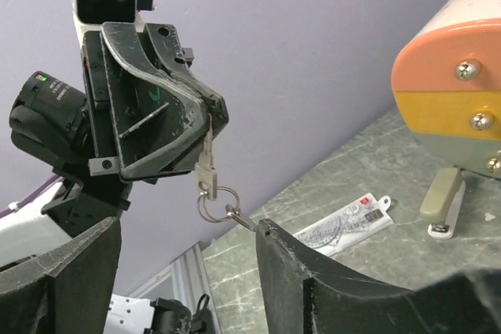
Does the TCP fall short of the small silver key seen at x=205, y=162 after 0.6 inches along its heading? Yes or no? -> Yes
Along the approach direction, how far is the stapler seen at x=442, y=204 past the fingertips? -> 190 millimetres
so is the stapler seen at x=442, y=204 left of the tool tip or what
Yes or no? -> No
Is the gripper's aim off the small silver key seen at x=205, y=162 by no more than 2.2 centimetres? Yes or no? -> Yes
